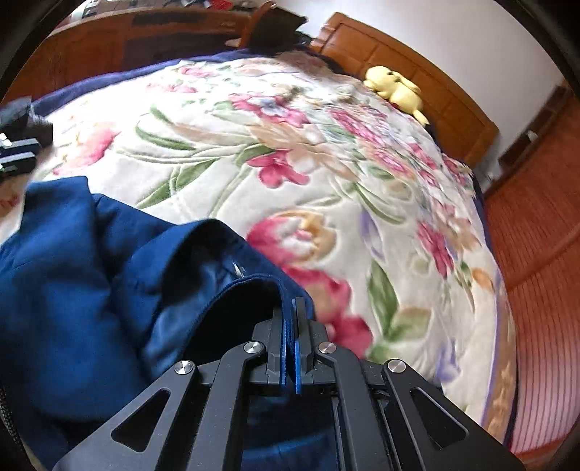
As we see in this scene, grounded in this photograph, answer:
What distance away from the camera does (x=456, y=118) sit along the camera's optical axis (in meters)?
0.968

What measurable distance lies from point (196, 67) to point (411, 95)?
1.157m

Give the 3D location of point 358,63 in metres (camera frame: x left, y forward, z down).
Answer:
(-0.449, 1.025, -1.172)

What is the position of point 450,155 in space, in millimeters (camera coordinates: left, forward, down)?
(-1084, 1112, -609)

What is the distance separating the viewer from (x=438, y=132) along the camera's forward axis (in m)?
1.070

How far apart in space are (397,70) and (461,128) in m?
0.568

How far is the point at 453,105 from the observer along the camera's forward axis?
0.934 meters

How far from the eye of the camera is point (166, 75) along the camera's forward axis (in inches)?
19.15

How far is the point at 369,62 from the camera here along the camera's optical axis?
39.08 inches

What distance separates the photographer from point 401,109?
0.960 m

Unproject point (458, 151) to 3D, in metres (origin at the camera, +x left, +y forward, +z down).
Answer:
(-1.142, 1.076, -0.633)

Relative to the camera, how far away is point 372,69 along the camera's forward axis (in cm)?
100.4

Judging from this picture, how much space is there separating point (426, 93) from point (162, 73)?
1.452m

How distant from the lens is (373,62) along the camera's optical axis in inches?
38.82

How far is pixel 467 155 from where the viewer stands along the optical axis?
1061 mm
